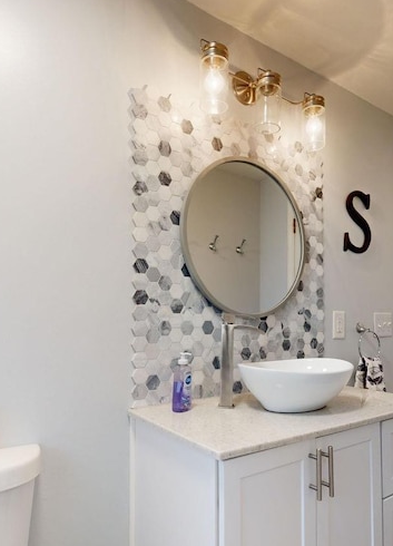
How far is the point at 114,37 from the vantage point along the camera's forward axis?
1404 millimetres

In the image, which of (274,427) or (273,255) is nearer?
(274,427)

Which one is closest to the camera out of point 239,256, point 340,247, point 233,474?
point 233,474

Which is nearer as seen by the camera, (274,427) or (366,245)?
(274,427)

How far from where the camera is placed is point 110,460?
117 centimetres

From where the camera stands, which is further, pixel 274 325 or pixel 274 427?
pixel 274 325

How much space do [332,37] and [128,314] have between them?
137 centimetres

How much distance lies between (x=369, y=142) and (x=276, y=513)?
188 cm

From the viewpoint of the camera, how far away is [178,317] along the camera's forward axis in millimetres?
1352

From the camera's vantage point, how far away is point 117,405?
121cm

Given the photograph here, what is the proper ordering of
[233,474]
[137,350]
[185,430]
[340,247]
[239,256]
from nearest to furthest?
[233,474], [185,430], [137,350], [239,256], [340,247]

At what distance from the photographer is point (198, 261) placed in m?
1.41

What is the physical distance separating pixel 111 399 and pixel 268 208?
3.09ft

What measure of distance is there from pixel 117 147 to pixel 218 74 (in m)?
0.42

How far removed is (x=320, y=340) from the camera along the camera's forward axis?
169 cm

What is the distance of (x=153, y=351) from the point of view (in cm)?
128

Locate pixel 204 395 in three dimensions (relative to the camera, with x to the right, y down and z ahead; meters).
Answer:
(0.03, 0.44, 1.35)

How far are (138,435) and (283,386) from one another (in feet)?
1.56

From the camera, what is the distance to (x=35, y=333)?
44.5 inches

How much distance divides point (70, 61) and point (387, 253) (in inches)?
65.4

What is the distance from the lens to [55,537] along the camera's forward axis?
3.47 feet

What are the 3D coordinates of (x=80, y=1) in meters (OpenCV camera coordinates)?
(-0.33, -0.77, 1.37)

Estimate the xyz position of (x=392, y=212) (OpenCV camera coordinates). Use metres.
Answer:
(1.07, -0.31, 2.15)
